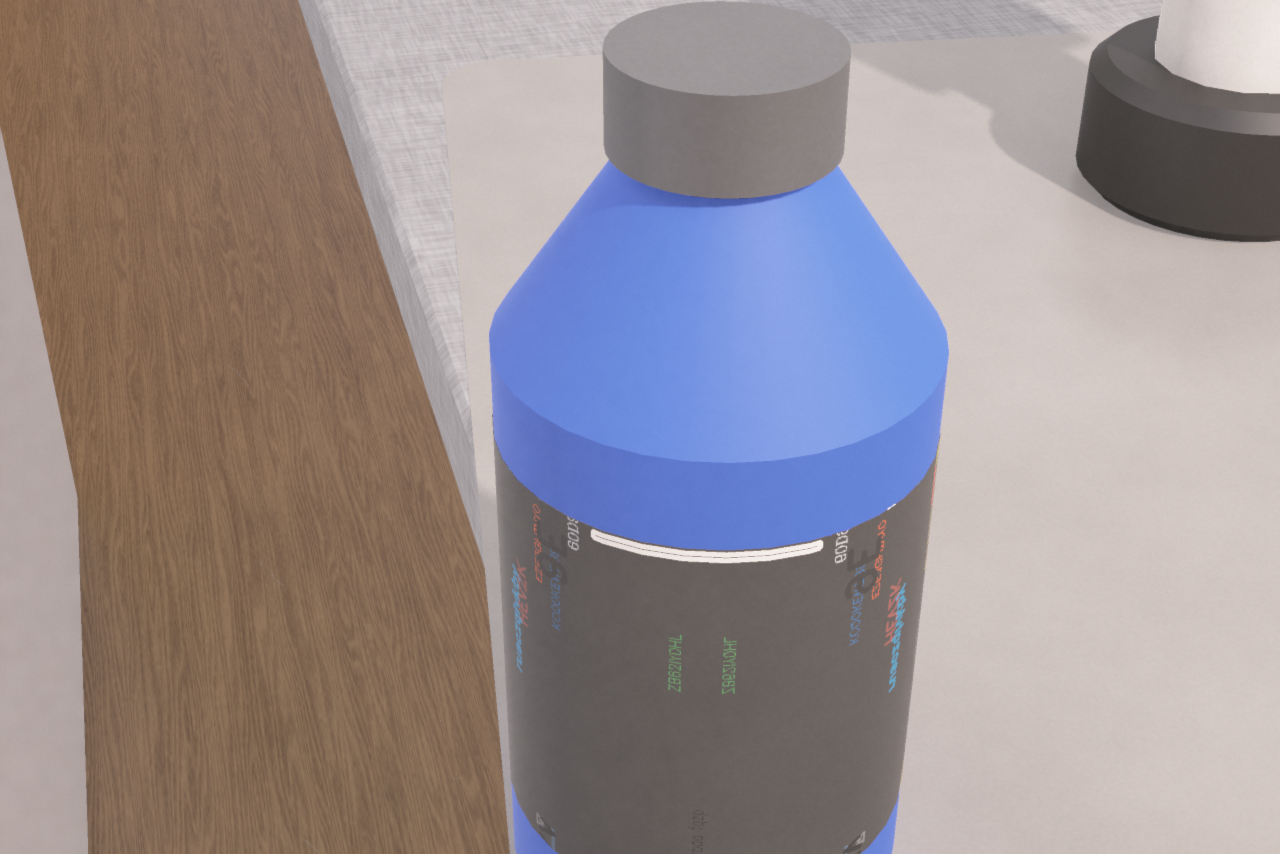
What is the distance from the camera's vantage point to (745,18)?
0.23 m

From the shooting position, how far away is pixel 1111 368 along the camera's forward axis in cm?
40.9

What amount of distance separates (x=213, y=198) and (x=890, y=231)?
2.19 metres

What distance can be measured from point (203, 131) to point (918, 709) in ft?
8.37

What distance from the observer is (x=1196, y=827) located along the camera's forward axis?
0.29 meters

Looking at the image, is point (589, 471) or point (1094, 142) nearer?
point (589, 471)

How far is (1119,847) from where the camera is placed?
0.950 ft

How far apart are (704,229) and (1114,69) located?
10.99 inches

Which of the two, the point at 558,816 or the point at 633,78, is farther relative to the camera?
the point at 558,816

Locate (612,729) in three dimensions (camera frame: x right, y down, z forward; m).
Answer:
(-0.004, 0.041, 0.246)

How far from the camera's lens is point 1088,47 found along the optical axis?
0.57 meters

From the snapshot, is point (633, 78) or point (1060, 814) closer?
point (633, 78)

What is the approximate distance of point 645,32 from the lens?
0.736 ft

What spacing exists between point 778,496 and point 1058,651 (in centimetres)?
12.7

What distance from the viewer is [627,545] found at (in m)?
0.23

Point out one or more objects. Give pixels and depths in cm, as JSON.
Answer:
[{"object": "bottle", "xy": [714, 464], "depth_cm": 21.8}]

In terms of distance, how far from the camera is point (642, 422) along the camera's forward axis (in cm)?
21.9

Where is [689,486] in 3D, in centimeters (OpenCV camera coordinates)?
(0.6, 0.7, 22.0)
